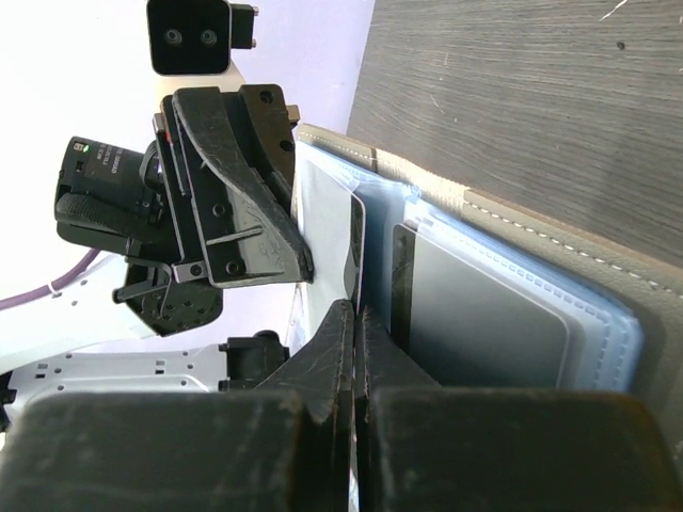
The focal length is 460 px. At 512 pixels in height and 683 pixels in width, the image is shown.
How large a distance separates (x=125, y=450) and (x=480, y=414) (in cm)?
2.5

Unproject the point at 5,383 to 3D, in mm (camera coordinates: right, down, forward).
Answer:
(-299, 114, 425)

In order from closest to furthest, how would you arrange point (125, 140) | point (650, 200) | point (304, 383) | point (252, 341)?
point (304, 383), point (650, 200), point (252, 341), point (125, 140)

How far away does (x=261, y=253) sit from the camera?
0.211 meters

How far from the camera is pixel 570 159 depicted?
10.41 inches

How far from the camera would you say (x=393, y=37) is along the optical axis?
53.1 centimetres

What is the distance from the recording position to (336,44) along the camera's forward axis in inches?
26.51

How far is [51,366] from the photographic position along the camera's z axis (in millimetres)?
444

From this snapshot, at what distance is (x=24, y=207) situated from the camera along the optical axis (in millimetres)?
675

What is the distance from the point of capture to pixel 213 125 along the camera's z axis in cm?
22.5

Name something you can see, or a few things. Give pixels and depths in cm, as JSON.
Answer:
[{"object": "flat grey card", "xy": [488, 315], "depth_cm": 8.9}, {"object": "silvery card", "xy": [328, 229], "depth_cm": 15.4}]

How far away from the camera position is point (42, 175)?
661 mm

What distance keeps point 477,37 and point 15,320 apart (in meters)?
0.428

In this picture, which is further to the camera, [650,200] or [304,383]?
[650,200]

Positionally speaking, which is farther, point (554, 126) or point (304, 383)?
point (554, 126)

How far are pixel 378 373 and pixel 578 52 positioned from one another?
0.873 feet

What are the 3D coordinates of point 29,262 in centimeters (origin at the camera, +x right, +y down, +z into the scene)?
(-46.5, 1.0, 71.0)

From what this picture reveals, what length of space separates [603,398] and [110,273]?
383mm
